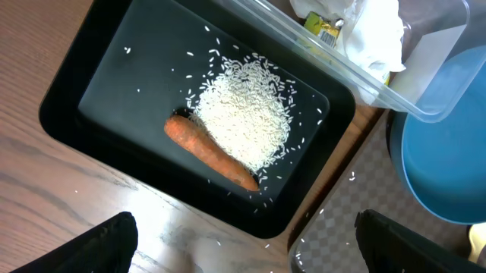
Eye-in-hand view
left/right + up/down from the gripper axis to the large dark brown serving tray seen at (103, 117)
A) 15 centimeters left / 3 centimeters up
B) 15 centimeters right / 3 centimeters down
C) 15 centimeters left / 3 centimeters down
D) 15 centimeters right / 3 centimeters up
C
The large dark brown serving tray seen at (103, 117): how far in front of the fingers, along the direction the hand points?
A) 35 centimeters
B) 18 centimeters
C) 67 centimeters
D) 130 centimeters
B
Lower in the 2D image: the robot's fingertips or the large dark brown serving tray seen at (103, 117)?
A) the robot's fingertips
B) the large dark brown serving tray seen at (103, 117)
A
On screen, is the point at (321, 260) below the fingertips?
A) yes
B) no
A
